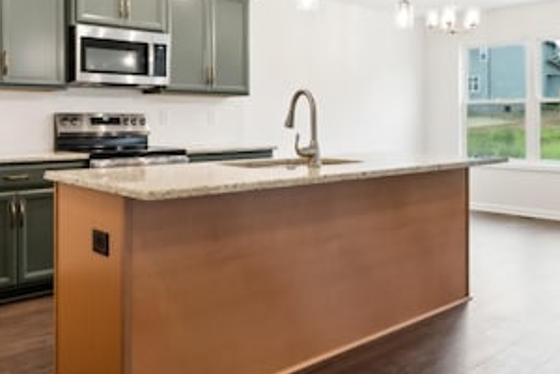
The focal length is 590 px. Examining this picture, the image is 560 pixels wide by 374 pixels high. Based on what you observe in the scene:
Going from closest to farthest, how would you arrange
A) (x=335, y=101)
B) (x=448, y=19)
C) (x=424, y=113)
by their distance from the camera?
(x=448, y=19), (x=335, y=101), (x=424, y=113)

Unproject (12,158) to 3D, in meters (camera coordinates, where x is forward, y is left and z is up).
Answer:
(3.52, 1.62, 0.18)

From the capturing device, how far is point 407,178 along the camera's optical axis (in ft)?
10.7

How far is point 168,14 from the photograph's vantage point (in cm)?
441

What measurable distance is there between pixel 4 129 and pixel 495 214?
5.25m

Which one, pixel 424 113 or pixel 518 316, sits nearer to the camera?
pixel 518 316

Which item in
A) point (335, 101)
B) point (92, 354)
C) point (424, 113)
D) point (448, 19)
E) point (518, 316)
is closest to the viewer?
point (92, 354)

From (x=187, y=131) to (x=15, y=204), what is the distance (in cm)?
176

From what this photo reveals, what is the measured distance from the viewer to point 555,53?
635cm

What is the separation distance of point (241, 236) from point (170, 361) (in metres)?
0.54

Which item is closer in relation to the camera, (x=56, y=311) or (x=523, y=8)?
(x=56, y=311)

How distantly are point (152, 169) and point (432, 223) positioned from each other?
1.69 meters

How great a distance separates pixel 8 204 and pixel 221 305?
1.82m

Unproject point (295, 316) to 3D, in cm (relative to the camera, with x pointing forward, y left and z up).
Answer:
(273, -7, -57)

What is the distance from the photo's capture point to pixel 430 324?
3327 mm

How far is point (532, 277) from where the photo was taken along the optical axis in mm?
4214

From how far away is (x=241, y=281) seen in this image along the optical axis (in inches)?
97.4

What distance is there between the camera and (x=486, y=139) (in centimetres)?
706

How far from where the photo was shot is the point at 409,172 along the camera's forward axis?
3.03m

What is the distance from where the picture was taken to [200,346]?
93.2 inches

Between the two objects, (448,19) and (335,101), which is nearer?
(448,19)

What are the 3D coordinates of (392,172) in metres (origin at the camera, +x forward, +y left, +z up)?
(2.75, -0.52, 0.07)

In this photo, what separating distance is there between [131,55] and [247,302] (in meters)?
2.44
